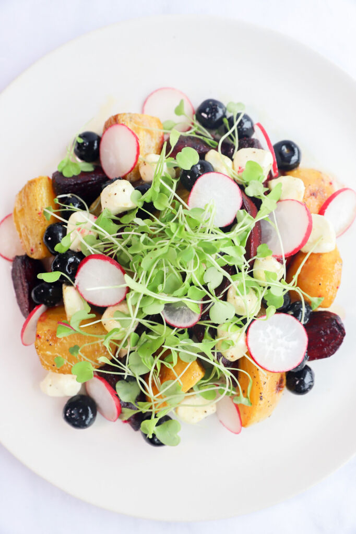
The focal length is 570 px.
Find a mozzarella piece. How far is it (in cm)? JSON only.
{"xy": [80, 228], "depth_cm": 26.2}
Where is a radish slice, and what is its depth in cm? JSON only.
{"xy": [277, 342], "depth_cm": 26.7}
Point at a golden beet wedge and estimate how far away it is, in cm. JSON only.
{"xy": [34, 216], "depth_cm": 27.9}
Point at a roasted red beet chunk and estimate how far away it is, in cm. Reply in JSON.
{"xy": [324, 334], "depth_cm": 28.2}
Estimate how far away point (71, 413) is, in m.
0.285
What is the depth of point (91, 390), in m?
0.290
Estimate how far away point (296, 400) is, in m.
0.298
